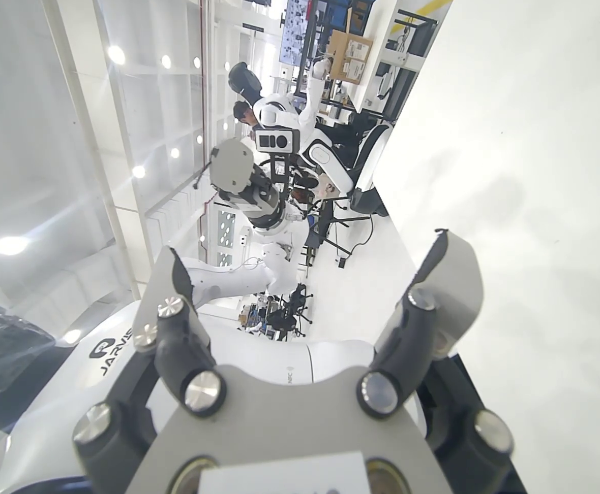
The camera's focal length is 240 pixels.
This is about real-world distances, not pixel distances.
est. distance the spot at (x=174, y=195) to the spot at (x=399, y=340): 561 cm.
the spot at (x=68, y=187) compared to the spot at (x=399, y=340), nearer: The spot at (x=399, y=340).
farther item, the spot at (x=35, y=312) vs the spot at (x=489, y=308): The spot at (x=35, y=312).
